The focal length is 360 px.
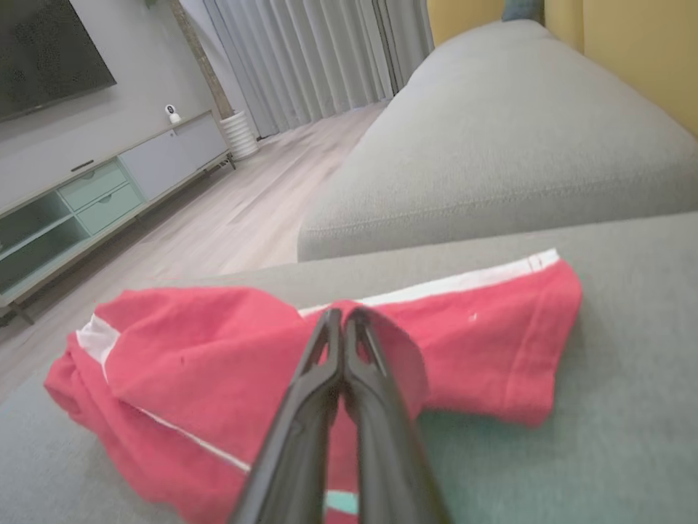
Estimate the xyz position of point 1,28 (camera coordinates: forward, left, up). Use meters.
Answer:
(1.898, 1.905, 1.285)

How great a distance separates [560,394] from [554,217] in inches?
12.71

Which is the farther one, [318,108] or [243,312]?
[318,108]

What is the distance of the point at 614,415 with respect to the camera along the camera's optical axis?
14.6cm

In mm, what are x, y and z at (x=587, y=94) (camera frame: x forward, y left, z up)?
(588, -380, 265)

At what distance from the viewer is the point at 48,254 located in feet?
5.98

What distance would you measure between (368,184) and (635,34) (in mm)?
595

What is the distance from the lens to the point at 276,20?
11.233 feet

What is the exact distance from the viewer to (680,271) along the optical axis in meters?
0.21

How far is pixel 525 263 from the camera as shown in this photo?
0.770ft

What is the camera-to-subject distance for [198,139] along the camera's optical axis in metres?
2.79

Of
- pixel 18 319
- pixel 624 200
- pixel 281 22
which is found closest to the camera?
pixel 624 200

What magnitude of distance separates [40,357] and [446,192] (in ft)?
5.39

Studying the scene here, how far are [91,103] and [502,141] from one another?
2831 millimetres

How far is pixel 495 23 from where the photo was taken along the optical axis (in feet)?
7.02

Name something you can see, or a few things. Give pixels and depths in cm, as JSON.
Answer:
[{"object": "low cabinet", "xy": [78, 211], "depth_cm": 194.1}]

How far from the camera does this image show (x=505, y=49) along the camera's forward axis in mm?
1210

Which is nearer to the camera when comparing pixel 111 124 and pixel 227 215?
pixel 227 215
